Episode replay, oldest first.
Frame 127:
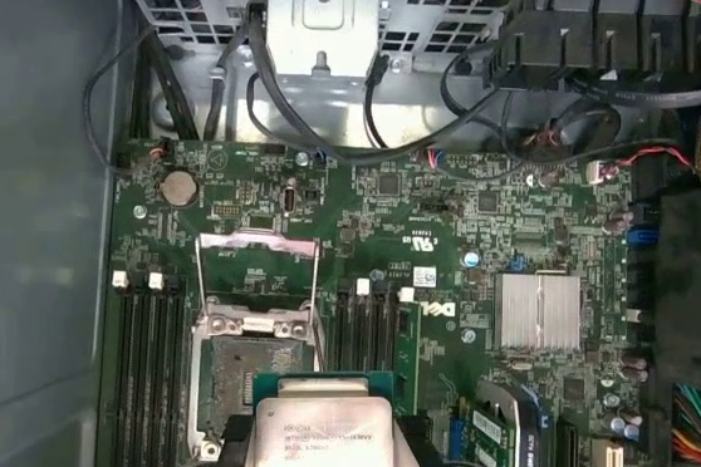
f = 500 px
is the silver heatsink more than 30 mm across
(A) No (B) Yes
B
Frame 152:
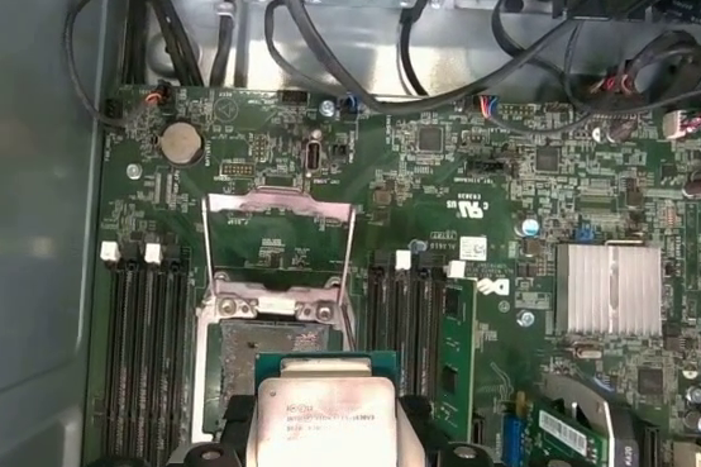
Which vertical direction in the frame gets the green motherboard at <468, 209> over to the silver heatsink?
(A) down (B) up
A
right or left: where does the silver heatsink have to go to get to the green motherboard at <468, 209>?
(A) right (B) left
B
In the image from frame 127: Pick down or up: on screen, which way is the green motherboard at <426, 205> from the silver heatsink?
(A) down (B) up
B
